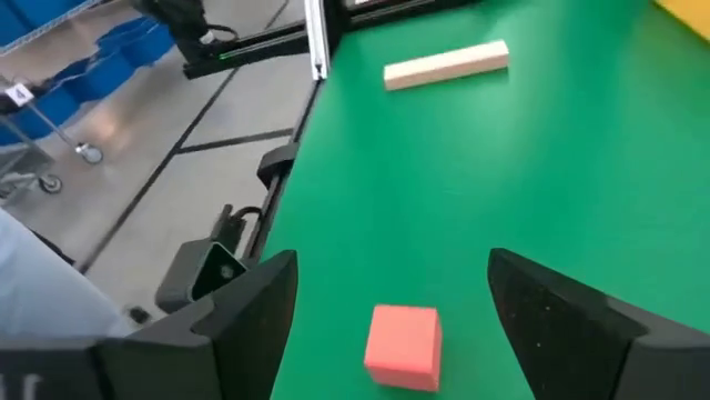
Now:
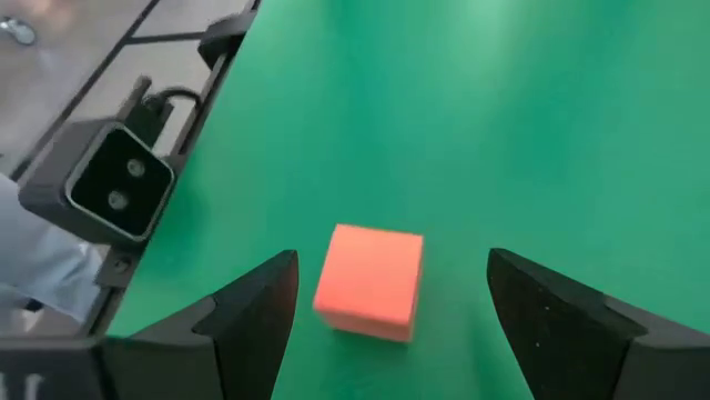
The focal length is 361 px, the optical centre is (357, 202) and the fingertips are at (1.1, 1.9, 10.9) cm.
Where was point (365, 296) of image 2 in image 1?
[399, 354]
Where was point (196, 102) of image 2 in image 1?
[259, 215]
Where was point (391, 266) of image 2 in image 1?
[416, 332]
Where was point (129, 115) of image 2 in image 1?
[219, 232]
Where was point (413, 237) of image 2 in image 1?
[432, 309]
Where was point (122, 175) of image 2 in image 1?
[218, 277]
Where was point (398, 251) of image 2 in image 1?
[421, 320]
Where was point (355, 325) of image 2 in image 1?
[394, 379]
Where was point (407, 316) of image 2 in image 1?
[430, 366]
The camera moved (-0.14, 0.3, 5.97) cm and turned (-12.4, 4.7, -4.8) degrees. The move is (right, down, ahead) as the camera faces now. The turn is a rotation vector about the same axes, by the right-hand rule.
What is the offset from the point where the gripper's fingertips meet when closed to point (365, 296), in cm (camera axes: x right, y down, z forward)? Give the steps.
Same point in image 1: (399, 354)
Lens distortion: small
Corrected for the turn = (399, 354) rotated by (12.4, -4.7, 4.8) degrees = (359, 270)
Parallax in y = 270 - 296 = -26 px
Pixels from centre = 270 - 202 = 68 px
Depth = (focal length × move down - pixels from centre × move ahead) / parallax = (361 × 0.3 - 68 × 5.97) / (-26) = (108.3 - 405.96) / (-26) = -297.66 / (-26) = 11.4 cm
Right of the camera = (x - centre x) × depth / focal length = (365 - 357) × 11.4 / 361 = 0.3 cm
Down from the camera = (y - centre y) × depth / focal length = (296 - 202) × 11.4 / 361 = 3.0 cm
Offset = (right, down, depth) - fingertips = (0.3, 3.0, 11.4) - (1.1, 1.9, 10.9) = (-0.8, 1.1, 0.5) cm
Would the fingertips close on that exact spot? maybe
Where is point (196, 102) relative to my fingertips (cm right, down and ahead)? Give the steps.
Same point in image 1: (259, 215)
Lens distortion: small
Corrected for the turn = (259, 215) rotated by (12.4, -4.7, 4.8) degrees = (227, 125)
Parallax in x = 227 - 196 = 31 px
Pixels from centre = 227 - 357 = -130 px
Depth = (focal length × move right - pixels from centre × move ahead) / parallax = (361 × (-0.14) - (-130) × 5.97) / 31 = (-50.54 - (-776.1)) / 31 = 725.56 / 31 = 23.4 cm
Right of the camera = (x - centre x) × depth / focal length = (196 - 357) × 23.4 / 361 = -10.4 cm
Down from the camera = (y - centre y) × depth / focal length = (102 - 202) × 23.4 / 361 = -6.5 cm
Offset = (right, down, depth) - fingertips = (-10.4, -6.5, 23.4) - (1.1, 1.9, 10.9) = (-11.5, -8.4, 12.5) cm
Would the fingertips close on that exact spot? no
